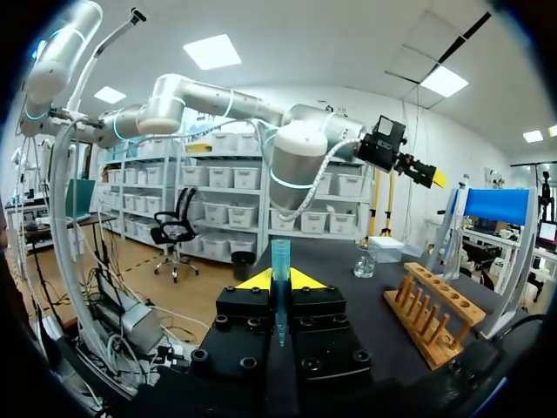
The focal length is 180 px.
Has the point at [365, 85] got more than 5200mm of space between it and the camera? no
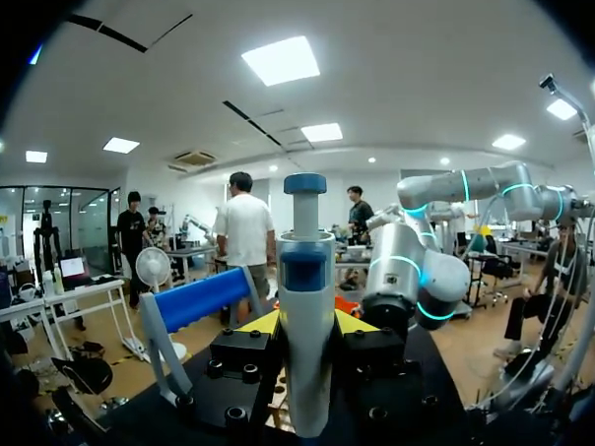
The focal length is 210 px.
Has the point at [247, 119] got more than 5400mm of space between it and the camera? no
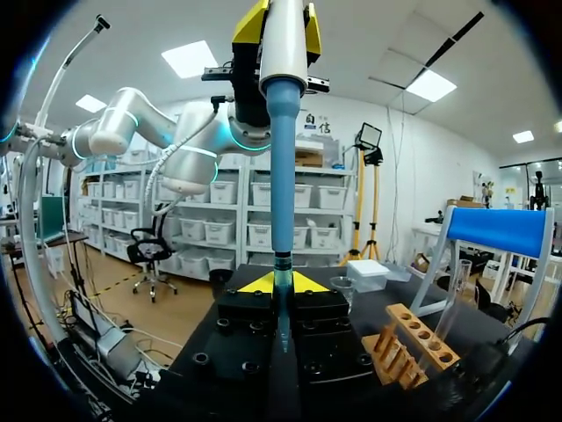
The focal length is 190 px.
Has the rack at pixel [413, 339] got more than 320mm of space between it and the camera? no
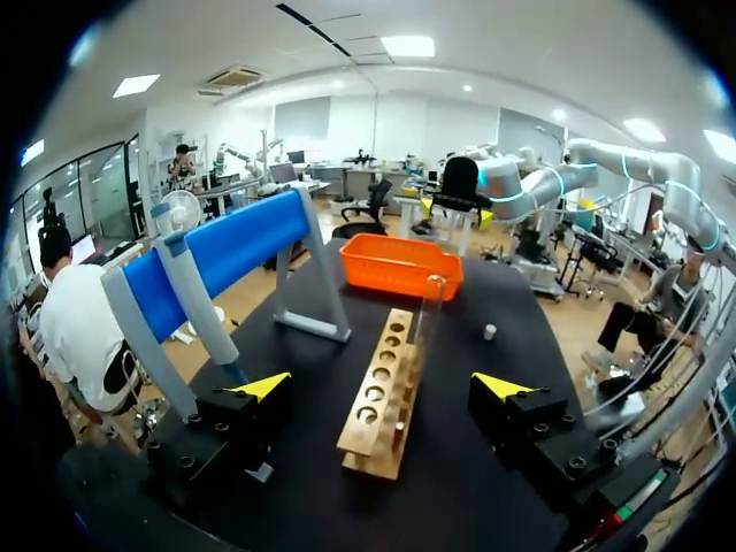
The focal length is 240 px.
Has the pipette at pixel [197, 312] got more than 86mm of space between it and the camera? yes
